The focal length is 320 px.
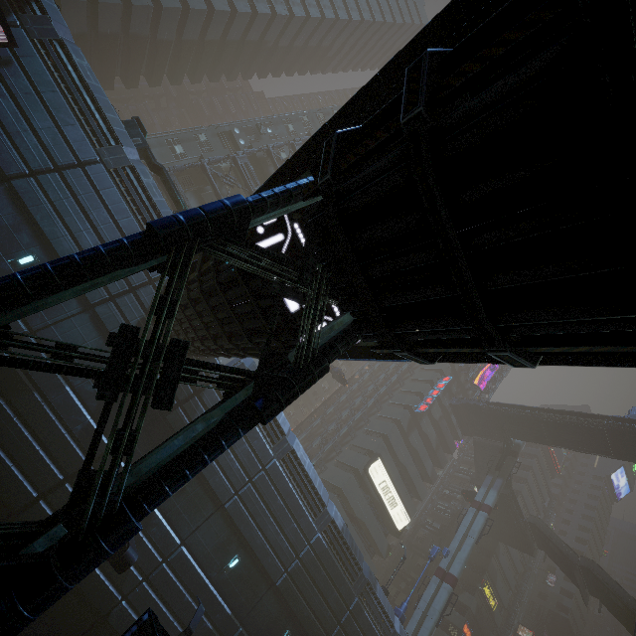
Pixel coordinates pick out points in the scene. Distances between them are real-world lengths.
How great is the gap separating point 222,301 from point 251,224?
3.19 meters

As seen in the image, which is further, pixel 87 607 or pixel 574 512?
pixel 574 512

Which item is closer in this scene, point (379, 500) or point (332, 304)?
point (332, 304)

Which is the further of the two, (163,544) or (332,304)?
(163,544)

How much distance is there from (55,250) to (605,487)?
11385 centimetres

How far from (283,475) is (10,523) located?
1704 cm

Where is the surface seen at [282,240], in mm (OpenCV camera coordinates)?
(-729, -1591, 6570)

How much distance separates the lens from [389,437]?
40938 millimetres

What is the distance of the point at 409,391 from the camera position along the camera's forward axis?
47469 millimetres

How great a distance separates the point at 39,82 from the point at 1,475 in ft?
54.1

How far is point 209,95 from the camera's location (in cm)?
6806

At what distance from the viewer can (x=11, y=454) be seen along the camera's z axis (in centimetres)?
1245

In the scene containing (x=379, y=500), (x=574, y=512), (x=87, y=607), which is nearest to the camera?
(x=87, y=607)

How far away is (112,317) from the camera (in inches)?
583

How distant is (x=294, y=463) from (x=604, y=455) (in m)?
37.1

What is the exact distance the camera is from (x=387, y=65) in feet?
14.9

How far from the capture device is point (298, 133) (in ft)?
132

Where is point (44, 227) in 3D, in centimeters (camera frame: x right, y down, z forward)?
(-1175, -390, 1365)

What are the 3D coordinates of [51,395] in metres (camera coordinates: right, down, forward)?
(-11.15, 3.22, 13.29)

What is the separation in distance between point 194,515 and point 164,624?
15.0 ft

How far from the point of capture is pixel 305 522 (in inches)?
776

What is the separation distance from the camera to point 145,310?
15688 mm

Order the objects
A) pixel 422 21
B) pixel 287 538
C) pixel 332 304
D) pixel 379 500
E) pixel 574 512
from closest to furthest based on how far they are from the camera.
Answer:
pixel 332 304
pixel 287 538
pixel 379 500
pixel 422 21
pixel 574 512
